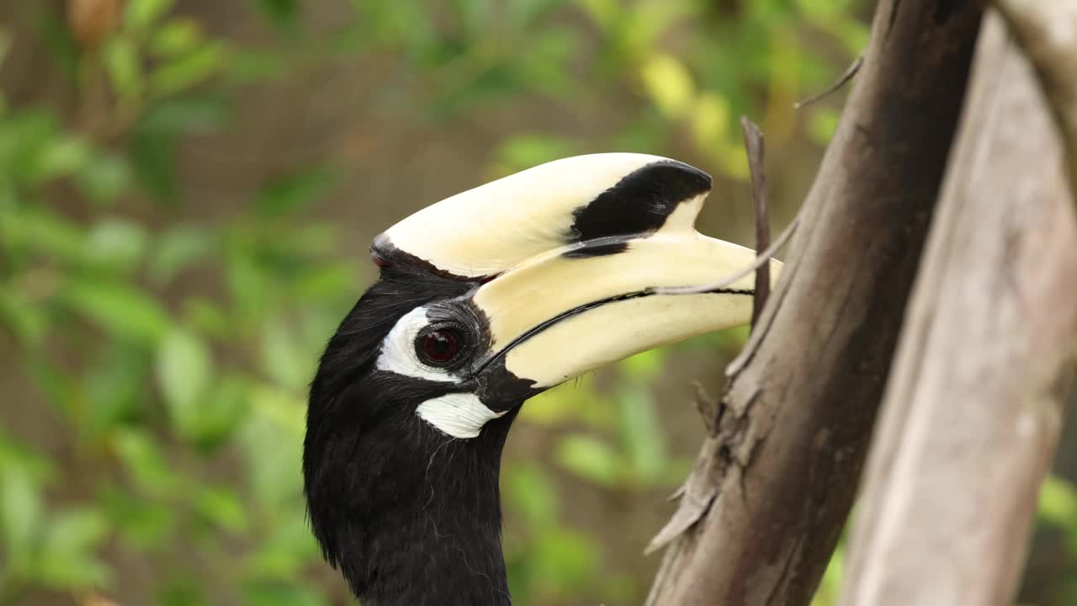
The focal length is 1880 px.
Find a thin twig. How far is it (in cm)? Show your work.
Pixel: (761, 210)
Endpoints: (745, 115), (754, 326)
Size in the image = √((754 − 745)² + (326 − 115)²) = 211 px
Physical size ≈ 8.0 cm
Depth = focal length × physical size ÷ size in the image = 1880 × 8.0 ÷ 211 = 71.3 cm
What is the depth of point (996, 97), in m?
0.62
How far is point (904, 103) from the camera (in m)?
0.66
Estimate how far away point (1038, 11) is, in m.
0.55
